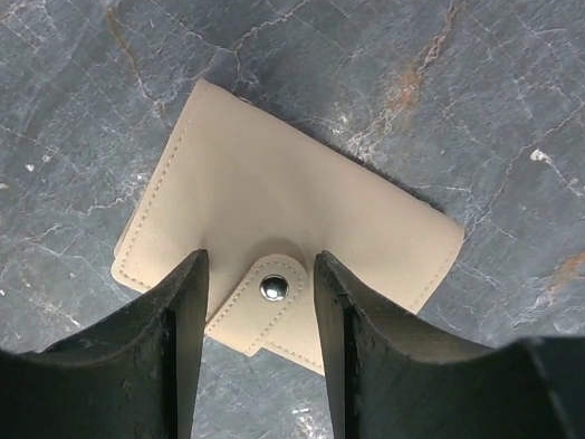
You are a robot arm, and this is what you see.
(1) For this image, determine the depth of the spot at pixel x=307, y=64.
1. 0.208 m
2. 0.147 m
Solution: 2
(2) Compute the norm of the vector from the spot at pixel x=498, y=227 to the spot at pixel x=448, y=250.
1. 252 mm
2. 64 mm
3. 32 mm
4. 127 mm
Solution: 3
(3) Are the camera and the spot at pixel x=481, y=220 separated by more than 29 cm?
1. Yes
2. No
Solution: 2
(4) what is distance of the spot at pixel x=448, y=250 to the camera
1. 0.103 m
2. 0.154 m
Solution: 2
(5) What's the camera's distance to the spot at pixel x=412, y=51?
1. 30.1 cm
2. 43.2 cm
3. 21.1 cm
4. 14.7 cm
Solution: 4
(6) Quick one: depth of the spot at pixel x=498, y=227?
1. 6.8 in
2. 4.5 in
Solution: 1
